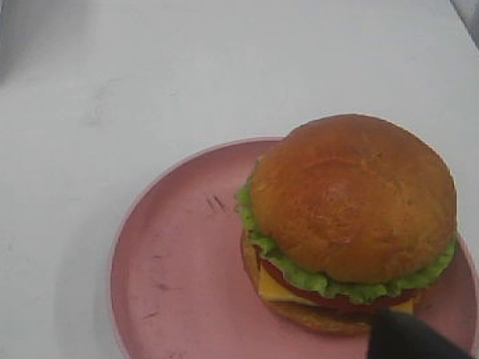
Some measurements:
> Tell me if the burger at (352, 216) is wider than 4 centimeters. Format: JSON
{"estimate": true}
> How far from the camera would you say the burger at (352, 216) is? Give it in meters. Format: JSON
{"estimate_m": 0.319}
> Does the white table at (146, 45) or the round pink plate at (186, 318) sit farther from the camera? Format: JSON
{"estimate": "white table"}
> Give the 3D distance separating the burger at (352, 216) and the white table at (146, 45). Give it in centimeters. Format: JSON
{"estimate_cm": 29.8}
